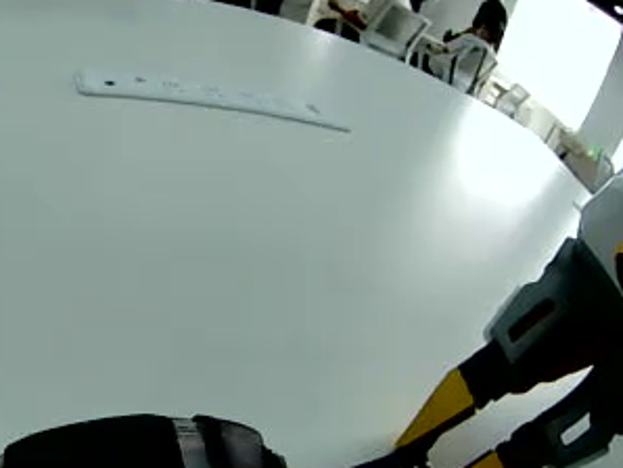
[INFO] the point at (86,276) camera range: 19.1 centimetres.
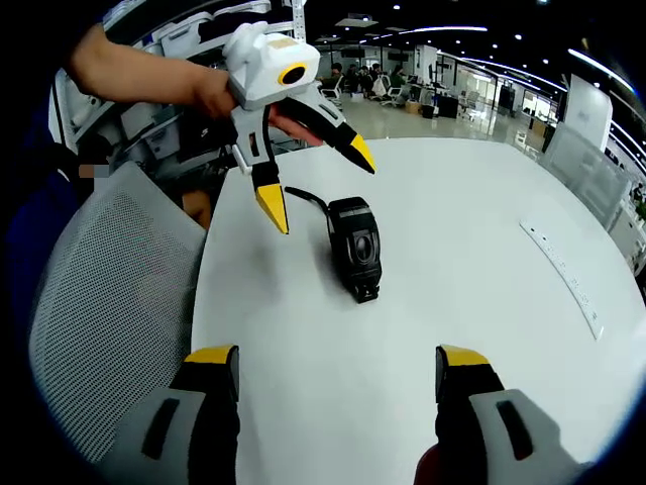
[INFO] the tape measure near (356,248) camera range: 21.2 centimetres.
